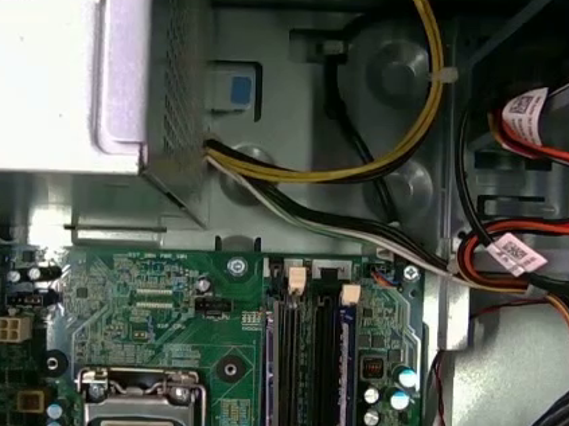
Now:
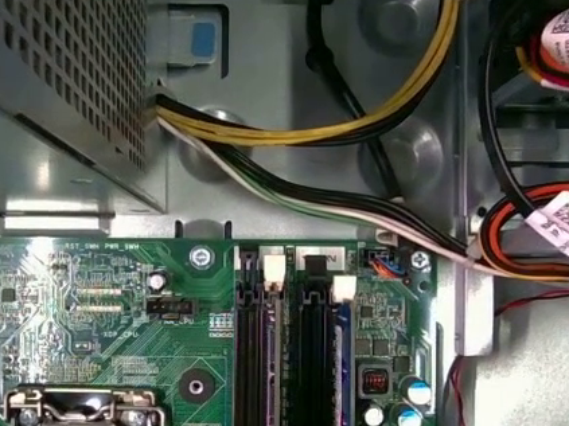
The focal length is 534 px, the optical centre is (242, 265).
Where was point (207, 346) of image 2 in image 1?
[240, 337]
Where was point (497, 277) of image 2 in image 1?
[471, 288]
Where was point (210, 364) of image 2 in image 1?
[242, 352]
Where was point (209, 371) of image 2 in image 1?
[241, 357]
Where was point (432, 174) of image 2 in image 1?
[423, 203]
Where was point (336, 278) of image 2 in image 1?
[345, 286]
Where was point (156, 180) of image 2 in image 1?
[203, 204]
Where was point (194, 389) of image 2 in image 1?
[229, 371]
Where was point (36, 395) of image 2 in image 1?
[103, 373]
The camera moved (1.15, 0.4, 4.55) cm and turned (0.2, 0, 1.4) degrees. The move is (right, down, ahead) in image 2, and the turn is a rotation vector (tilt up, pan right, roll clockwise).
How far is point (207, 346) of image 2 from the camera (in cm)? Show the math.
In image 1: (240, 337)
Lens distortion: small
Without the rotation = (240, 337) rotated by (-0.2, 0, -1.4) degrees = (242, 339)
Parallax in x = 242 - 207 = 35 px
Pixels from centre = 242 - 242 = 0 px
Depth = (focal length · move right - pixels from centre · move ahead) / parallax = (534 · 1.15 - 0 · 4.55) / 35 = (614.1 - 0) / 35 = 614.1 / 35 = 17.5 cm
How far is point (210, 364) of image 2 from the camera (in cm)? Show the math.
In image 1: (242, 352)
Lens distortion: small
Without the rotation = (242, 352) rotated by (-0.2, 0, -1.4) degrees = (244, 354)
Parallax in x = 244 - 210 = 34 px
Pixels from centre = 244 - 242 = 2 px
Depth = (focal length · move right - pixels from centre · move ahead) / parallax = (534 · 1.15 - 2 · 4.55) / 34 = (614.1 - 9.1) / 34 = 605 / 34 = 17.8 cm
